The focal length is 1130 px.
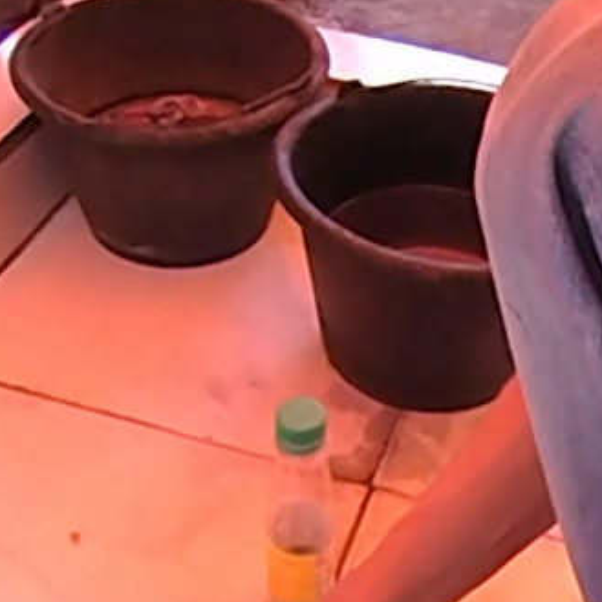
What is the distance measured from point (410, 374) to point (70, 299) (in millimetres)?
311

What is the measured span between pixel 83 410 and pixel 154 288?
0.524ft

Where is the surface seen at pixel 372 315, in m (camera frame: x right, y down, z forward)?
(0.057, 0.011, 0.898)

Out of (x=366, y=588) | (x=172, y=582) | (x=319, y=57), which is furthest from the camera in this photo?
(x=319, y=57)

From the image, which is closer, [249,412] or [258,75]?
[249,412]

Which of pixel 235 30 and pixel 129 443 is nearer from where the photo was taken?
pixel 129 443

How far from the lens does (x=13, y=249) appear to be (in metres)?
1.037

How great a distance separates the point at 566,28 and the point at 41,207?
0.795 meters

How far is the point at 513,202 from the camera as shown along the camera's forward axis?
1.099ft

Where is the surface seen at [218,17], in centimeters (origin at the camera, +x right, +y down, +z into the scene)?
(-8.3, -28.6, 113.3)

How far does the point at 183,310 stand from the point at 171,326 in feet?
0.082

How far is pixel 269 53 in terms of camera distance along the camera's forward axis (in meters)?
1.181

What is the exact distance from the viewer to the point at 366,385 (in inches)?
38.32

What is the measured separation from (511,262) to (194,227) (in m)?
0.705

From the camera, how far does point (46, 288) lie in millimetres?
1025

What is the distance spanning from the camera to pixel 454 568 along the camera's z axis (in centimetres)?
48.9

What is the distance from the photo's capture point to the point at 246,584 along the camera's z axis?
2.560 ft

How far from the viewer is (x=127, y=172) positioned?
1049mm

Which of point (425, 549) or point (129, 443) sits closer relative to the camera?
point (425, 549)

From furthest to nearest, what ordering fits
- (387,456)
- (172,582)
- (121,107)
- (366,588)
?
(121,107)
(387,456)
(172,582)
(366,588)

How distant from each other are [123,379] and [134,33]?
0.348 meters

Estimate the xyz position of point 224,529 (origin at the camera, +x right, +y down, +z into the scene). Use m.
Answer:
(-0.054, 0.163, 0.823)

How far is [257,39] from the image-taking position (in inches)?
46.02
